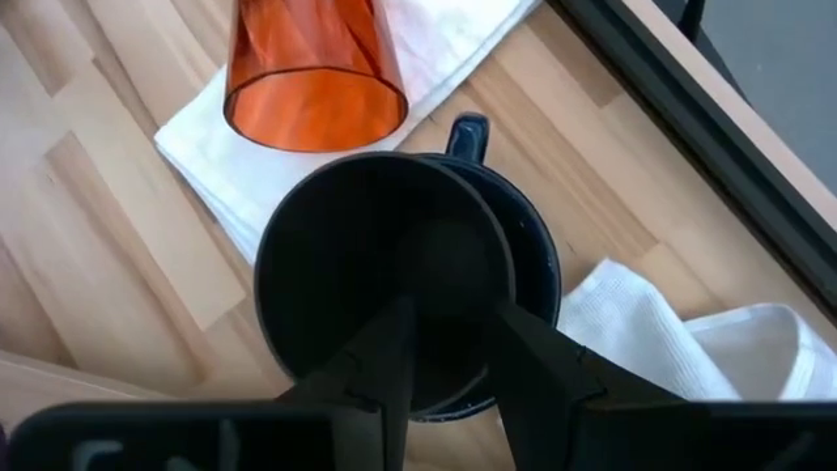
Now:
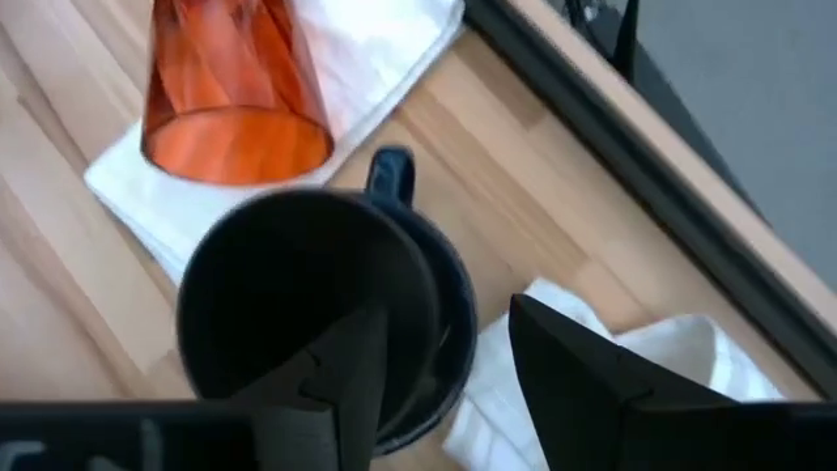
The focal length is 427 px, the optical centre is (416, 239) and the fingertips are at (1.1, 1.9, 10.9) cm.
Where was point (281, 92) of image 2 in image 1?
[364, 52]
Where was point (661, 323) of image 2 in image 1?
[736, 311]
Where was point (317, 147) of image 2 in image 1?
[391, 113]
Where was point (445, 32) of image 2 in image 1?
[520, 5]
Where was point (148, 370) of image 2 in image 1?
[207, 327]
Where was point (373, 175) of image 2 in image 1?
[452, 141]
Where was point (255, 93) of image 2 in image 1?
[336, 53]
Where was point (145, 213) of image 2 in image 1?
[212, 176]
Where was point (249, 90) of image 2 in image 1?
[330, 50]
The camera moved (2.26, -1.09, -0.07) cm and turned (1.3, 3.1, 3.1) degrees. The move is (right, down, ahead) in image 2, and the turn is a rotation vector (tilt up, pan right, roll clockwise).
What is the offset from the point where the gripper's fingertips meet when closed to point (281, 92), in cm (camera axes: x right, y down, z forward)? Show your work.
In image 1: (364, 52)
Lens distortion: small
Without the rotation = (364, 52) rotated by (-1.3, -3.1, -3.1) degrees = (331, 66)
Shift in x = 331 - 281 = 50 px
Pixels from centre = 331 - 416 = -85 px
Depth = (focal length * move right - pixels from centre * move ahead) / shift = (427 * 2.26 - (-85) * (-0.07)) / 50 = (965.02 - 5.95) / 50 = 959.07 / 50 = 19.2 cm
Right of the camera = (x - centre x) * depth / focal length = (281 - 416) * 19.2 / 427 = -6.1 cm
Down from the camera = (y - centre y) * depth / focal length = (92 - 239) * 19.2 / 427 = -6.6 cm
From the fingertips = (right, down, depth) - fingertips = (-6.1, -6.6, 19.2) - (1.1, 1.9, 10.9) = (-7.2, -8.5, 8.3) cm
Between the fingers? no
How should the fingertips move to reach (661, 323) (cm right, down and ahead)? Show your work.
In image 1: (736, 311)
Lens distortion: small
Without the rotation = (736, 311) rotated by (-1.3, -3.1, -3.1) degrees = (706, 302)
Shift in x = 706 - 661 = 45 px
Pixels from centre = 706 - 416 = 290 px
Depth = (focal length * move right - pixels from centre * move ahead) / shift = (427 * 2.26 - 290 * (-0.07)) / 45 = (965.02 - (-20.3)) / 45 = 985.32 / 45 = 21.9 cm
Right of the camera ~ 12.7 cm
Down from the camera ~ 4.4 cm
From the fingertips = (right, down, depth) - fingertips = (12.7, 4.4, 21.9) - (1.1, 1.9, 10.9) = (11.6, 2.5, 11.0) cm
Between the fingers? no
